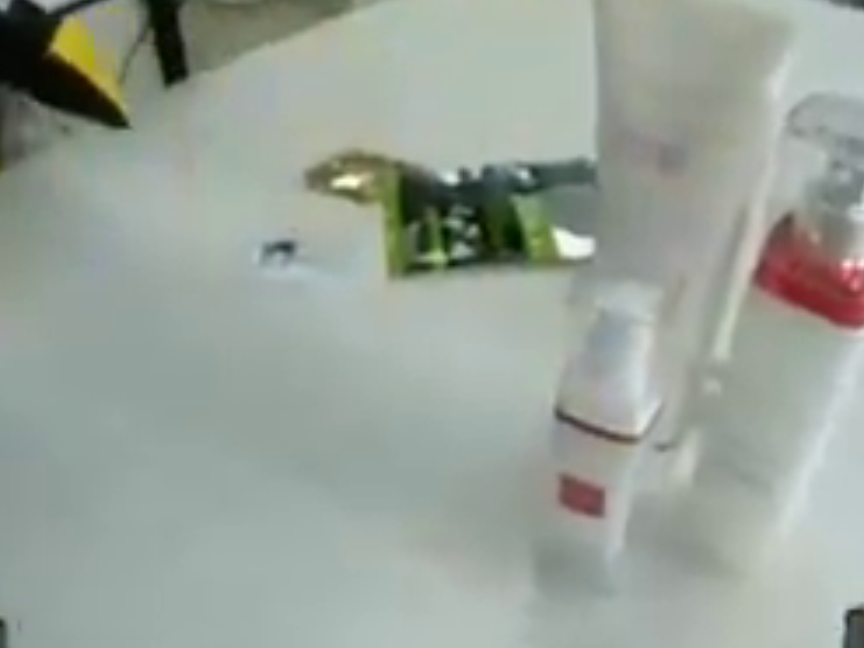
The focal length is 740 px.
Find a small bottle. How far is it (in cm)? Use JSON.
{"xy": [603, 401], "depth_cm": 19.6}
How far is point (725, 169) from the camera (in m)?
0.19
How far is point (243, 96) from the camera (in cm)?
64.3
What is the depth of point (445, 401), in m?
0.33
